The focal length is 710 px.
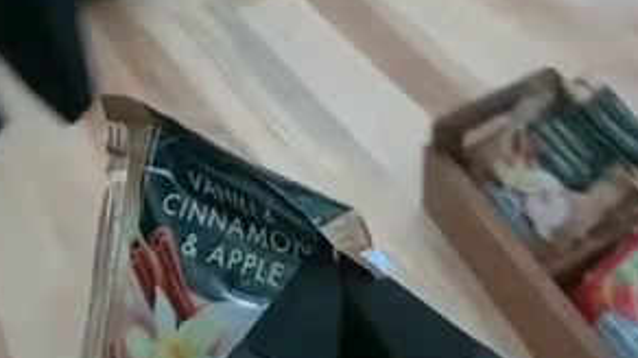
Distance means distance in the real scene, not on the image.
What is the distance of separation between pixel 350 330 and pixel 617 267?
9.29 inches

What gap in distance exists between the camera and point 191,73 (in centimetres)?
46.1

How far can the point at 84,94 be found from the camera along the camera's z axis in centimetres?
15.6

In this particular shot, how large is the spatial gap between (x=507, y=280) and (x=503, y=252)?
0.015 metres

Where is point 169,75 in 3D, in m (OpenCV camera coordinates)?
(-0.099, -0.069, 0.462)

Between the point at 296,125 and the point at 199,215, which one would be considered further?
the point at 296,125

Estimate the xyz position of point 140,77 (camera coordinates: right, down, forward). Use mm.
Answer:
(-119, -67, 463)

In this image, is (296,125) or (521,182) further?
(296,125)

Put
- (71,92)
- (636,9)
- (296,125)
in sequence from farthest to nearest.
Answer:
(636,9) → (296,125) → (71,92)

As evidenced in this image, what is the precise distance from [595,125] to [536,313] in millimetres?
86

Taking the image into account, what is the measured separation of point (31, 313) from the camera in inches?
14.24

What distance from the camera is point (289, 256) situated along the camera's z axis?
0.115 m

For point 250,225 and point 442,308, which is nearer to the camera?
point 250,225

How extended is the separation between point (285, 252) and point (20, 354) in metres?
0.284

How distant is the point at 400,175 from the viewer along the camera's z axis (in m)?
0.396

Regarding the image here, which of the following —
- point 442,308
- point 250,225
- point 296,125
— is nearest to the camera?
point 250,225

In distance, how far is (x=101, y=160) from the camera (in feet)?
1.385

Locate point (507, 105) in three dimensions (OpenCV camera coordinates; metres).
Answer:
(0.088, -0.034, 0.338)

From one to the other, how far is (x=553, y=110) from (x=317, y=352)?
0.277 meters

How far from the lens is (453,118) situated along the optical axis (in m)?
0.337

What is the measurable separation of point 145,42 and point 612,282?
0.334 m

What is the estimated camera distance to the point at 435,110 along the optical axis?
42.3cm

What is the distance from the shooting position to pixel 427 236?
37.0 cm
